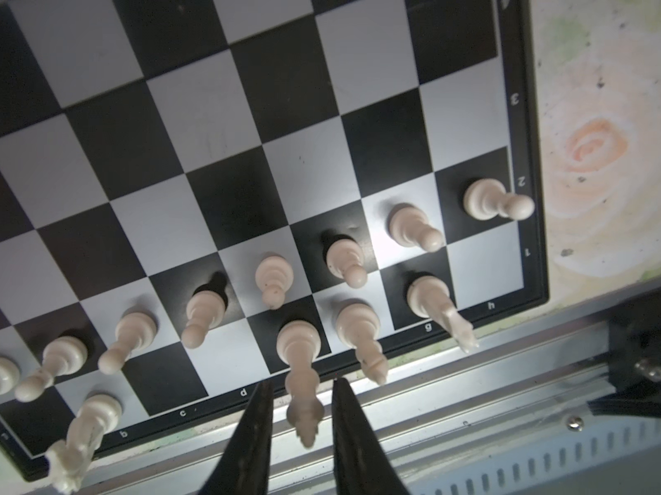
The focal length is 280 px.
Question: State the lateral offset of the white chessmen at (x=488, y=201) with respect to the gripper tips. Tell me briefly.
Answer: Roughly 75 mm right for the white chessmen at (x=488, y=201).

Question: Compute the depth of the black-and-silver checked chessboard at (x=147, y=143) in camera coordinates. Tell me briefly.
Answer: Maybe 105 mm.

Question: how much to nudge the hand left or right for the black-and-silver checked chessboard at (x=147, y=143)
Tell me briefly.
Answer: Close to 58 mm left.

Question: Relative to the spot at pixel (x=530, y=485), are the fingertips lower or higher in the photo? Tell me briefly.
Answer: The fingertips are higher in the photo.

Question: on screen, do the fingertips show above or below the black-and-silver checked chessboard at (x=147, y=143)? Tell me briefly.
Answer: The fingertips appear below the black-and-silver checked chessboard at (x=147, y=143) in the photo.

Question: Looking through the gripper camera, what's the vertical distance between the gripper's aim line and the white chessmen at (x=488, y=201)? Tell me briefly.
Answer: Approximately 50 mm up.

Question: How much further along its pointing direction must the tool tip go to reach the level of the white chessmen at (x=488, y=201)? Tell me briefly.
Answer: 43 mm in the pointing direction.

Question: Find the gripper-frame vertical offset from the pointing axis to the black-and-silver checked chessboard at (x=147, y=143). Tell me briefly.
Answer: Estimate: 71 mm up.

